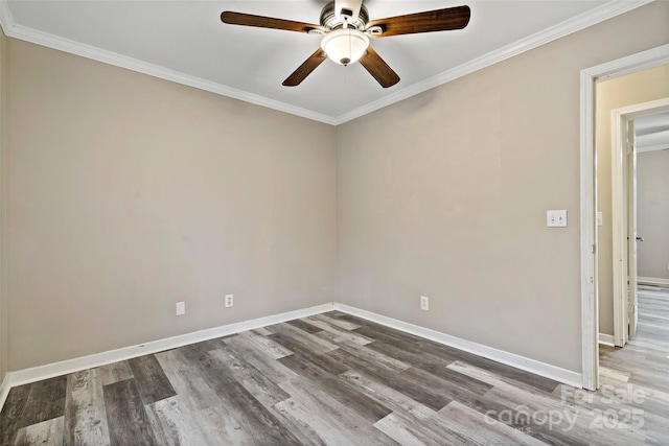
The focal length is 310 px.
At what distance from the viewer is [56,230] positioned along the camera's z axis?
7.52ft

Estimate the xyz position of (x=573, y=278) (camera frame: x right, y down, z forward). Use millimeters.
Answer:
(1631, 378, 2117)

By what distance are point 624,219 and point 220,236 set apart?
381 centimetres

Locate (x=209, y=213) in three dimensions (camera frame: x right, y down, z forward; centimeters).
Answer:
(-122, -9, 302)

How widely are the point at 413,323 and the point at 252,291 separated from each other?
171 centimetres

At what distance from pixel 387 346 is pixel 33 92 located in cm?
339

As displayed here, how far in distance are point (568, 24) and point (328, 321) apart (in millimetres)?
3292

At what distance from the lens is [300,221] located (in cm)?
373

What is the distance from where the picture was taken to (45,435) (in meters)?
1.62

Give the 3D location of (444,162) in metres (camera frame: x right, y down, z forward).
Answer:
(1.02, -0.56, 2.87)

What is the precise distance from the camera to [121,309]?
2.54m

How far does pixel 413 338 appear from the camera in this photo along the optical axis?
2.97 m

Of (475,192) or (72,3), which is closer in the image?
(72,3)

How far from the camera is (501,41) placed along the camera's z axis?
2.33m

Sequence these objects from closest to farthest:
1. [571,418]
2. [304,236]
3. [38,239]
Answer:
[571,418]
[38,239]
[304,236]

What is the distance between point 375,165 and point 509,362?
7.43ft

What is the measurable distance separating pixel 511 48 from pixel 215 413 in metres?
3.25

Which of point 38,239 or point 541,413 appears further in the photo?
point 38,239

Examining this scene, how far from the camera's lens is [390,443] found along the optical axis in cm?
156

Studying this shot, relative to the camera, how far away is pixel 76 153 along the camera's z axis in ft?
7.79

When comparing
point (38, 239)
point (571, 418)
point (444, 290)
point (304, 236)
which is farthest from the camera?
point (304, 236)

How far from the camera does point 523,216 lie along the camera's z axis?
2367 millimetres

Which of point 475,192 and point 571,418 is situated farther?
point 475,192
